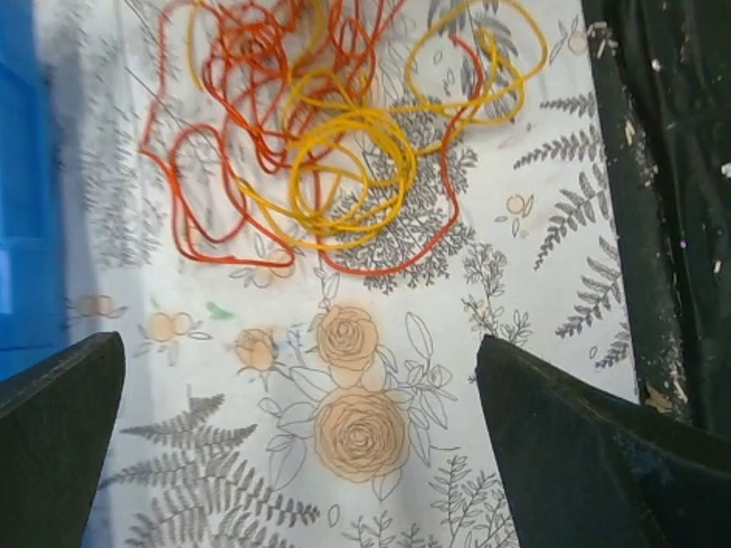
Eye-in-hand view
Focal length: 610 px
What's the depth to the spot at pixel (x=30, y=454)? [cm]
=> 9.6
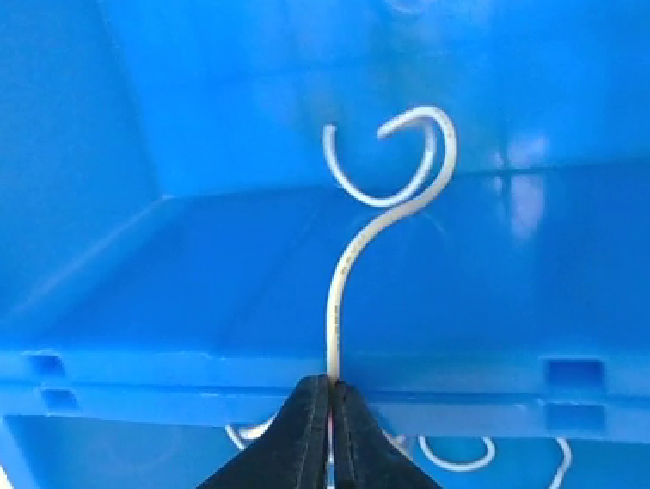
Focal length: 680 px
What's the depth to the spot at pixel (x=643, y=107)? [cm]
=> 21.0
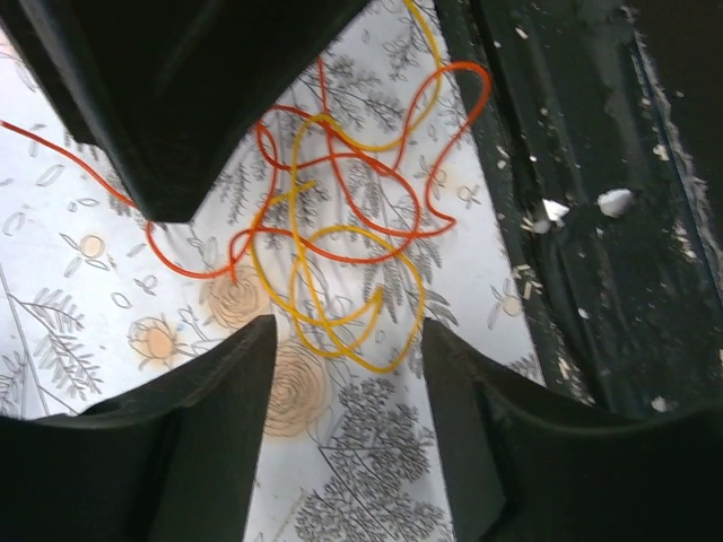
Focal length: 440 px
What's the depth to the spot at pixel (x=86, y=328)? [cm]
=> 18.1
